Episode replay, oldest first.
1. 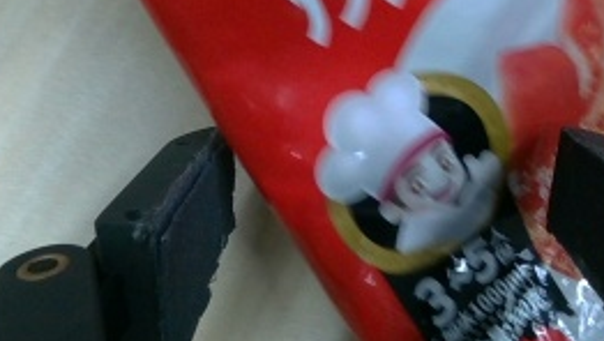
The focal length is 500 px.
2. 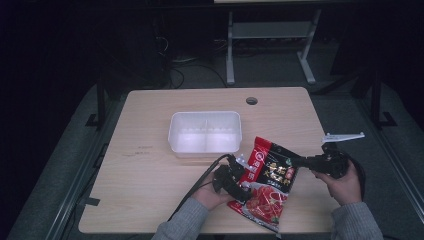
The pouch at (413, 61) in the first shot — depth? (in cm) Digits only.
8.4
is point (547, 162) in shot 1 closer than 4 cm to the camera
no
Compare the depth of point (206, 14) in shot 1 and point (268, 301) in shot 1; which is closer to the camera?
point (206, 14) in shot 1
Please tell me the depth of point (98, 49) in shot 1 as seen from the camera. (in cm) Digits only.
12.9
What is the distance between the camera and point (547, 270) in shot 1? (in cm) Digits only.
9.5
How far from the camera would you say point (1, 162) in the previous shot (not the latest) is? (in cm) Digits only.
12.3
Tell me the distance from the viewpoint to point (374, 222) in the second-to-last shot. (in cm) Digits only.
9.3
